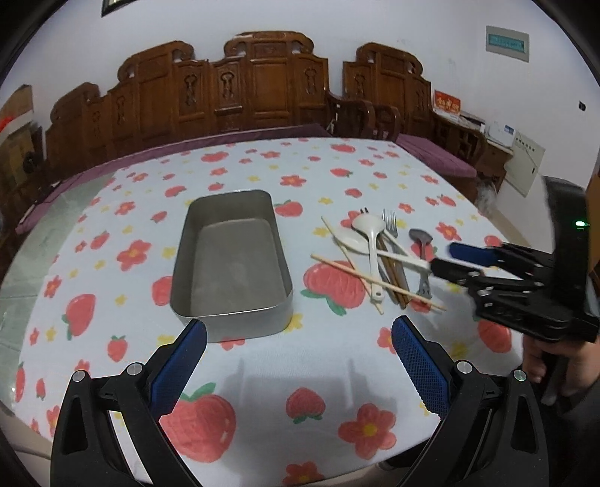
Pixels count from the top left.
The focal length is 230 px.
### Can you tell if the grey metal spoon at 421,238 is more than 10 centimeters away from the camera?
Yes

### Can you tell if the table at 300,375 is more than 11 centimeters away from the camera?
Yes

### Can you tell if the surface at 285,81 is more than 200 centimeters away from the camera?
No

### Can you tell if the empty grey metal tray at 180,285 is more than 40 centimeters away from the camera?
No

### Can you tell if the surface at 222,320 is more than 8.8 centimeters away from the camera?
Yes

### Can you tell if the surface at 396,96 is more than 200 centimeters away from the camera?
No

